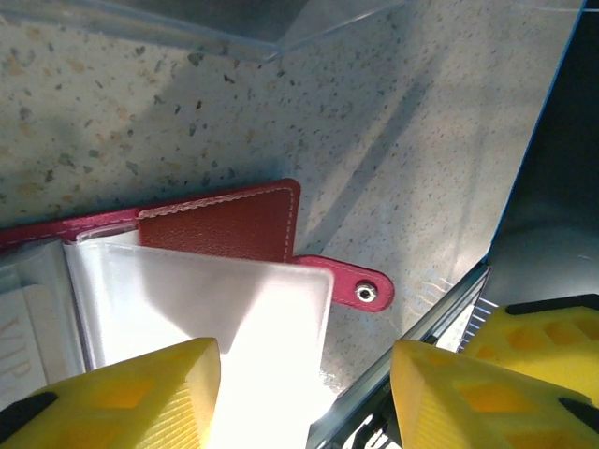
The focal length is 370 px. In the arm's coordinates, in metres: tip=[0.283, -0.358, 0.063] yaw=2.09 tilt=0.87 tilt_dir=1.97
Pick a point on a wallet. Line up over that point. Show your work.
Wallet: at (246, 222)
Where the gripper would land: (279, 339)
Offset right in the picture ≈ 0.019 m (as if seen from straight overhead; perspective puts the point's pixel left of the landing spot)
Offset up in the picture ≈ 0.016 m
Picture right, in the arm's axes = (cos(yaw), sin(yaw)) = (cos(2.09), sin(2.09)) = (-0.496, 0.868)
Picture up, in the arm's axes = (-sin(yaw), cos(yaw)) = (-0.868, -0.496)
Move = offset right × picture right + offset up × picture up = 0.019 × (-0.496, 0.868) + 0.016 × (-0.868, -0.496) = (-0.023, 0.009) m
Target = tip + move = (0.283, -0.358) + (-0.023, 0.009) = (0.260, -0.349) m
Length of the move = √((-0.023)² + 0.009²) = 0.025 m
Lined up before the move (within 0.02 m)? 0.025 ≥ 0.02, so no
